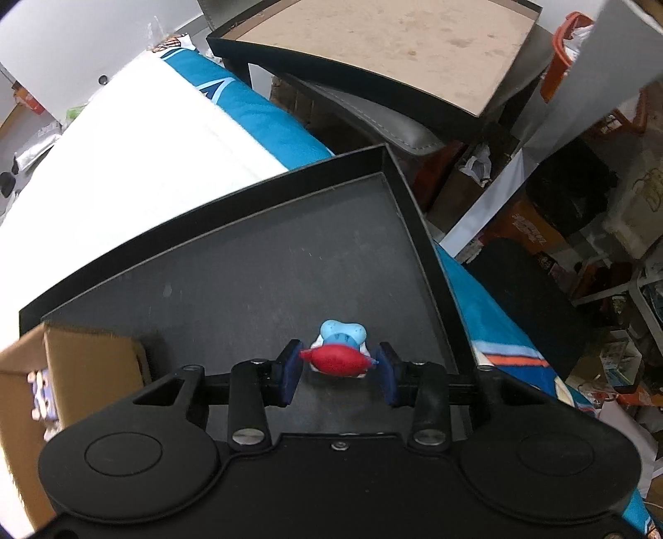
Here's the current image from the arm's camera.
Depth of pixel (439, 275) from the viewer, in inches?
Roughly 7.0 inches from the viewpoint.
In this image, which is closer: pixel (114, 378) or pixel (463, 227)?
Pixel (114, 378) is nearer.
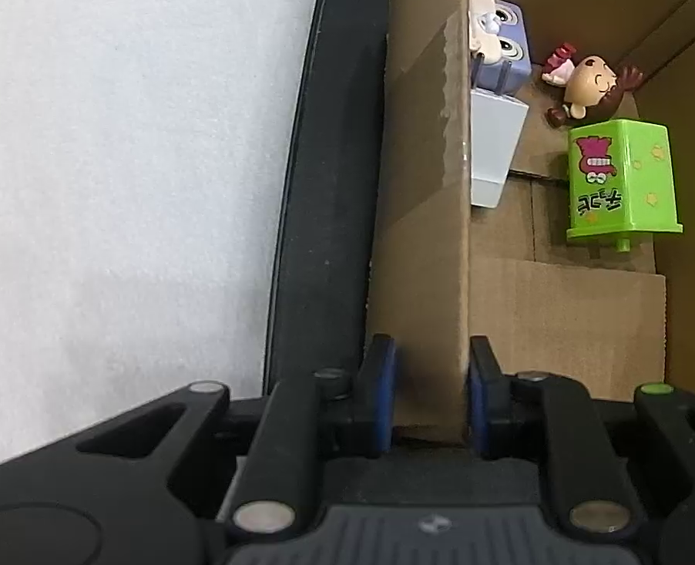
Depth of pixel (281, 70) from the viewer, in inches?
Roughly 10.0 inches from the viewpoint.
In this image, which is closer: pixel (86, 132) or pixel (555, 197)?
Pixel (86, 132) is nearer.
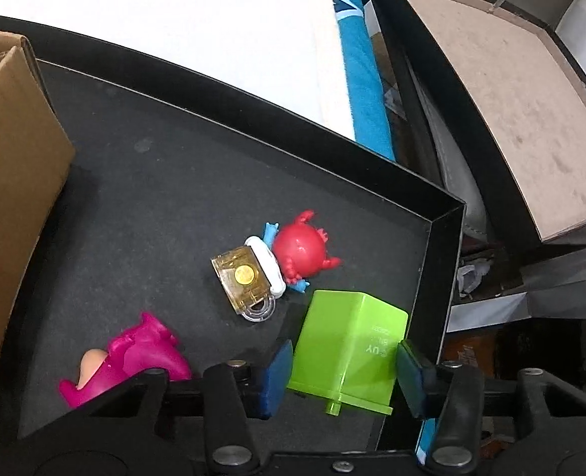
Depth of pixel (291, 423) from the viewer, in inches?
Roughly 7.1 inches from the viewpoint.
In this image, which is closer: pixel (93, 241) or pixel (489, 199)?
Pixel (93, 241) is nearer.
